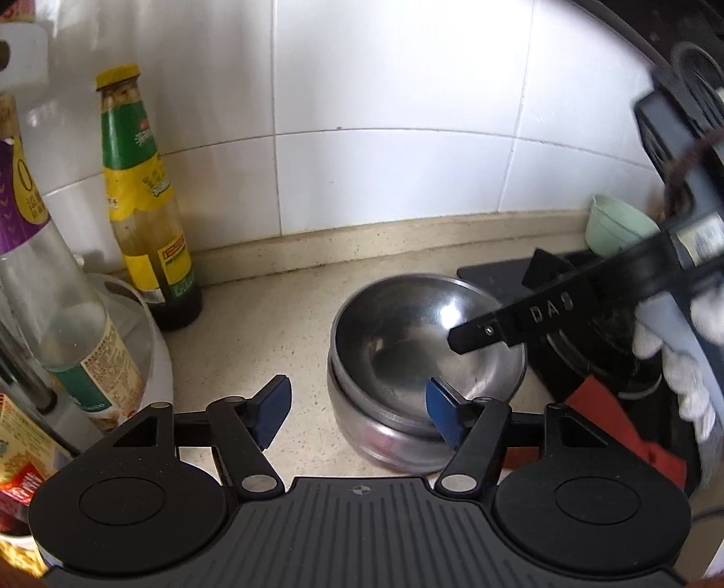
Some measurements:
How much distance lies between the spot at (142, 214) and the spot at (585, 390), point to point? In centimetres, please. Leave out the unit. 41.4
What's the as-the-crow-flies distance from the spot at (417, 124) to the spot at (281, 240)? In centimetres, please. Leave out the unit. 21.6
distance camera the spot at (133, 234)
In centimetres, please. Leave out the unit. 24.3
